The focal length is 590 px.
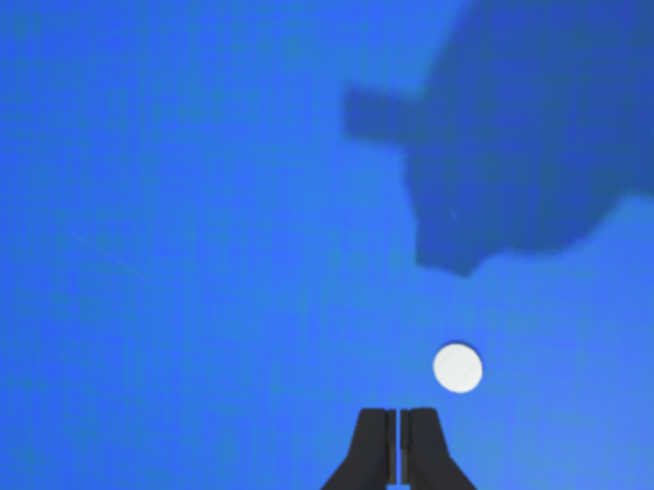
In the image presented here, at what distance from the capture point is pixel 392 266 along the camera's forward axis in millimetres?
226

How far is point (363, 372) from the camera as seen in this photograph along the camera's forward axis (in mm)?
235

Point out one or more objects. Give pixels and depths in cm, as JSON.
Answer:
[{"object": "coin", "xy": [459, 367], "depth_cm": 21.6}]

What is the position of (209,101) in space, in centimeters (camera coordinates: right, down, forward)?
(-4.8, -6.0, 25.4)

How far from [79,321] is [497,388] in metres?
0.199

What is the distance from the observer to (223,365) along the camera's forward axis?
0.866 ft

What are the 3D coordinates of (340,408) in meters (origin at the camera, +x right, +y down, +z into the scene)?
(0.006, 0.067, 0.241)

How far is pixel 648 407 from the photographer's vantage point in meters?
0.190

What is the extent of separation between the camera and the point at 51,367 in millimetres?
308

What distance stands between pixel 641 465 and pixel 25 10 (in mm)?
323

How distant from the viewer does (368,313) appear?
9.13 inches

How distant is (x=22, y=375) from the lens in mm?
316

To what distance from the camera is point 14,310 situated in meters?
0.314
